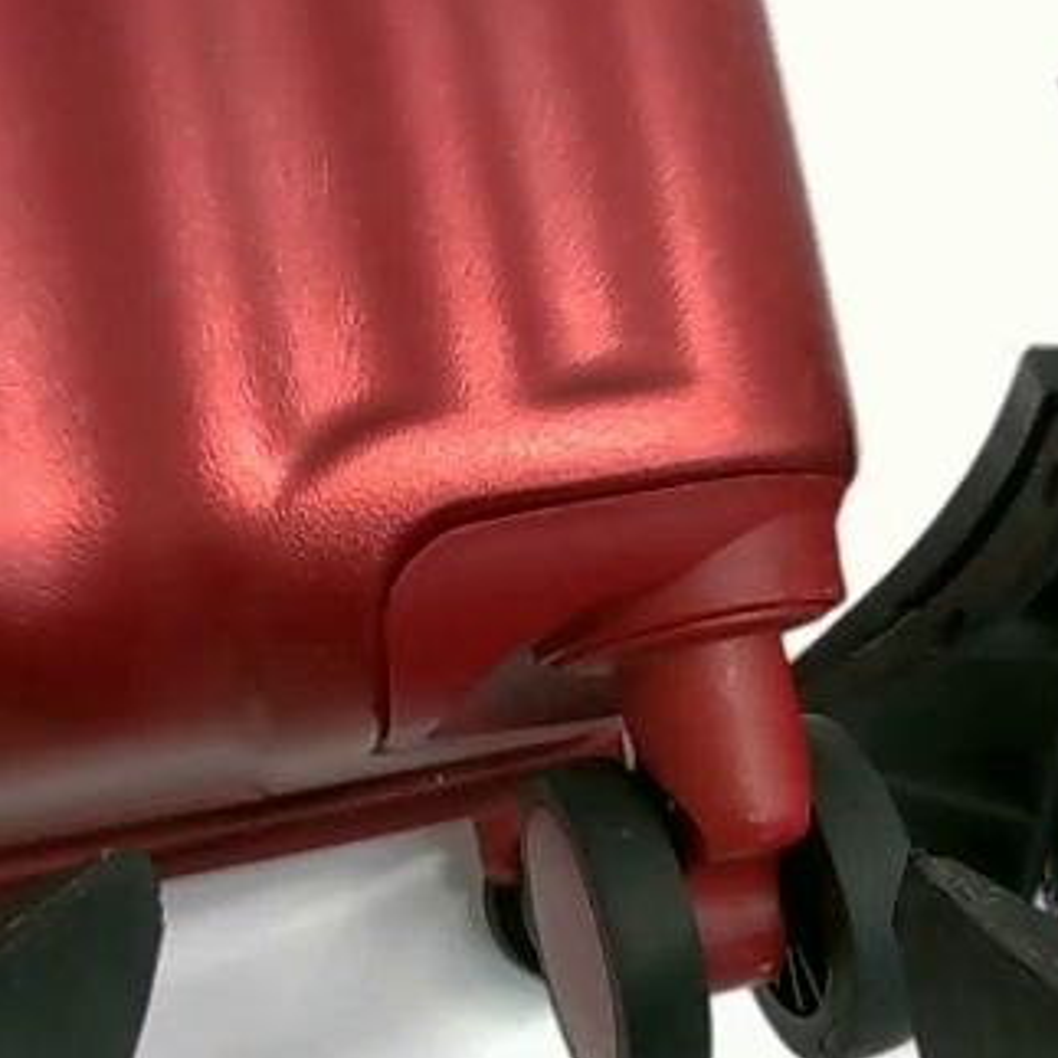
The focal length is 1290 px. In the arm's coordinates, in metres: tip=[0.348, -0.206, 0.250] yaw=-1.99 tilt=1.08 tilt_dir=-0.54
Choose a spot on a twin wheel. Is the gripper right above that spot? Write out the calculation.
Twin wheel: pixel (653, 931)
Spot straight below the gripper: (377, 933)
Offset right in the picture ≈ 0.024 m
Offset up in the picture ≈ -0.006 m
Picture right, in the arm's axes = (cos(yaw), sin(yaw)) = (cos(-1.99), sin(-1.99)) = (-0.407, -0.913)
Picture up, in the arm's axes = (-sin(yaw), cos(yaw)) = (0.913, -0.407)
Move = offset right * picture right + offset up * picture up = 0.024 * (-0.407, -0.913) + (-0.006) * (0.913, -0.407) = (-0.015, -0.019) m
New position = tip + move = (0.348, -0.206) + (-0.015, -0.019) = (0.333, -0.225) m
Length of the move = sqrt((-0.015)^2 + (-0.019)^2) = 0.024 m
Lined up (within 0.02 m)? 0.024 >= 0.02, so no
